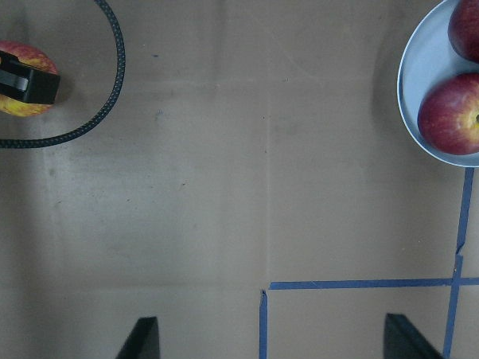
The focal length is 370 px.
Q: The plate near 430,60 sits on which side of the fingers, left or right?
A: right
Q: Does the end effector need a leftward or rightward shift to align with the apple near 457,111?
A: right
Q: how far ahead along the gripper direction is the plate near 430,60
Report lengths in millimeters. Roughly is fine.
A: 244
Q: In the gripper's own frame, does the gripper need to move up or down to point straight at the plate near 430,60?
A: up
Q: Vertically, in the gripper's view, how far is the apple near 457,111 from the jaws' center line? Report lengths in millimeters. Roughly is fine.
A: up: 116
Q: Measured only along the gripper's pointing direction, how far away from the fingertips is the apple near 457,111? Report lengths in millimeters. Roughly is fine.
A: 192
